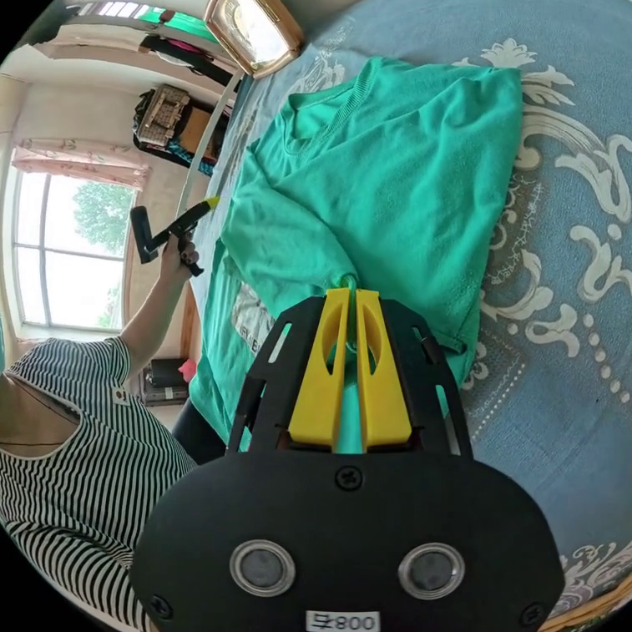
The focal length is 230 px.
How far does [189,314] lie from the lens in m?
3.93

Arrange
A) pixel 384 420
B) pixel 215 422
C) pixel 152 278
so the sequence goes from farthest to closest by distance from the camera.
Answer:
pixel 152 278, pixel 215 422, pixel 384 420

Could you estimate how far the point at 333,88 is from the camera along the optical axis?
11.89 inches

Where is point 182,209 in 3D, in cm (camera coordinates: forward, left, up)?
(99.8, 68.7, 50.6)

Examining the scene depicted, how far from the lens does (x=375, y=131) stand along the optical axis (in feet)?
0.73

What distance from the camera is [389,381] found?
0.07 metres

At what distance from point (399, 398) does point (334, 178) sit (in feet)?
1.01

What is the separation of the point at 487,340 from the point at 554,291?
68 millimetres

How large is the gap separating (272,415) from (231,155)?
0.99 m

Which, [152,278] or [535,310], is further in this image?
[152,278]

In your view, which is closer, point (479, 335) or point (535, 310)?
point (535, 310)

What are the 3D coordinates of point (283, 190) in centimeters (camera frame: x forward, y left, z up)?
(37.9, 6.4, 22.1)

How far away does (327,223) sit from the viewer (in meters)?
0.29

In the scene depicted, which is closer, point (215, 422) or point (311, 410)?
point (311, 410)

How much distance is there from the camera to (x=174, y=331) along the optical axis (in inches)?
154.38

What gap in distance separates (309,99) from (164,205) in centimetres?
354.4

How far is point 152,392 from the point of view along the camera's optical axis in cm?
378.1

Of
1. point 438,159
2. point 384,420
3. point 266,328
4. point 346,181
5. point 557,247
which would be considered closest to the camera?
point 384,420

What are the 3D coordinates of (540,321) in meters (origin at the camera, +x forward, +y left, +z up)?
(0.121, -0.166, -0.008)

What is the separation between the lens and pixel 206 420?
0.61m

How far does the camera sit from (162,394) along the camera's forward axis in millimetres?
3844

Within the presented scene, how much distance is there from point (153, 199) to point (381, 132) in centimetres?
376.7

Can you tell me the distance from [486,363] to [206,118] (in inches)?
124.21
